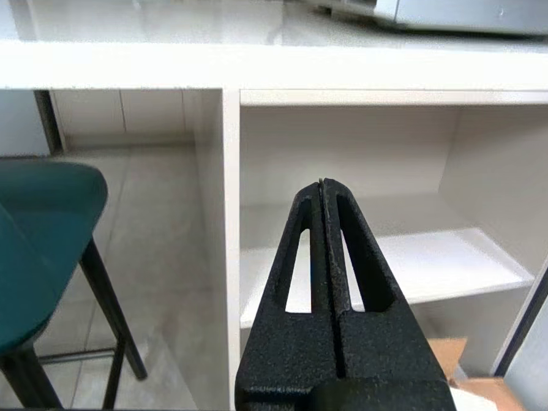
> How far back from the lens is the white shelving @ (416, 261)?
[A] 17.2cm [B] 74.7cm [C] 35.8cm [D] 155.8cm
[B]
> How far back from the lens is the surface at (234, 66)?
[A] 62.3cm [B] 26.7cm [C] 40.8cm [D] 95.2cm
[C]
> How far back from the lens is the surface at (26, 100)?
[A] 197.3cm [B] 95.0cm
[A]
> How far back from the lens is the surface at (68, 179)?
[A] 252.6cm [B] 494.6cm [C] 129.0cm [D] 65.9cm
[D]
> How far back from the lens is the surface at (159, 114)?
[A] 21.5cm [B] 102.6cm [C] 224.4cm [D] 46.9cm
[C]
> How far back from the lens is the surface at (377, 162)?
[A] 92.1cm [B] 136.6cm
[A]
